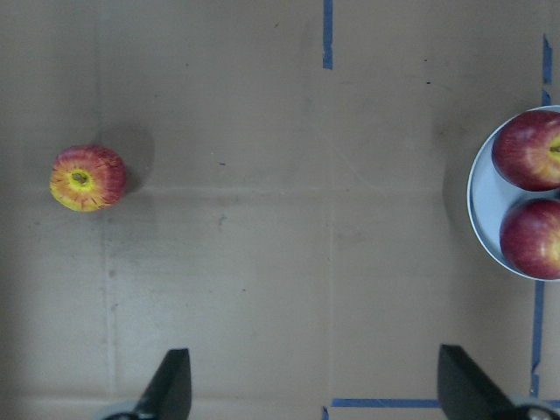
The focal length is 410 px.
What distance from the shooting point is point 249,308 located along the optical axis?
455 millimetres

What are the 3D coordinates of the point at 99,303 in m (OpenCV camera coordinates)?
(-0.204, 0.103, 0.456)

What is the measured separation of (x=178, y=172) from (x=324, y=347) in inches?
9.99

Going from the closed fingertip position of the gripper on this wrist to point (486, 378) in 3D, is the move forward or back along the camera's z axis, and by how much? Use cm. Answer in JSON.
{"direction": "back", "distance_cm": 4.0}

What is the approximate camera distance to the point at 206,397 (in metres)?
0.463

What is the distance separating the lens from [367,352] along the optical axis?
0.457m

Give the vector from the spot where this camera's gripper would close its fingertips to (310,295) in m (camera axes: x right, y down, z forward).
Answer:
(0.020, 0.036, 0.293)

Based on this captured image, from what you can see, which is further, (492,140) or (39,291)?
(39,291)

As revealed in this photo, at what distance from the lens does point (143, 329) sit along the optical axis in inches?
18.01

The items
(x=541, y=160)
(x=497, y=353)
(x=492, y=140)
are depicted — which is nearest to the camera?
(x=541, y=160)

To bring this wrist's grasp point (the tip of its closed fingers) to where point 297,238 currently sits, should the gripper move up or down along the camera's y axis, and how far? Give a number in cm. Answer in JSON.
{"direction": "up", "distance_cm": 2.8}

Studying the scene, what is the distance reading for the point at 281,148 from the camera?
443 millimetres

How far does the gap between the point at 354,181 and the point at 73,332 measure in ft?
1.176

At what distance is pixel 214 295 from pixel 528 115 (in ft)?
1.203

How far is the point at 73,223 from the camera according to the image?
1.479 feet

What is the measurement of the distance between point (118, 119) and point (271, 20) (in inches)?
7.75

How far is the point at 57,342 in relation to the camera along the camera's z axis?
18.07 inches

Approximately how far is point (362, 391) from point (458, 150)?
0.951 ft

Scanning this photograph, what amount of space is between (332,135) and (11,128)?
0.352 metres

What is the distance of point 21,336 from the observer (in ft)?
1.505

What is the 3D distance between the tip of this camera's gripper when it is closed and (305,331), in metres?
0.306

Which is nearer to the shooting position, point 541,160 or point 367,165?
point 541,160

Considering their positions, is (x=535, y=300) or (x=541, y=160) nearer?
(x=541, y=160)

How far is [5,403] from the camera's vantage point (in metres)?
0.464

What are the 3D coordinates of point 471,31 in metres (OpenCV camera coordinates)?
(0.203, -0.191, 0.432)

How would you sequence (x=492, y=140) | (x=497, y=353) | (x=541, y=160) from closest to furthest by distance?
(x=541, y=160), (x=492, y=140), (x=497, y=353)

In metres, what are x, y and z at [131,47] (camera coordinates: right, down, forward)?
(-0.161, -0.177, 0.437)
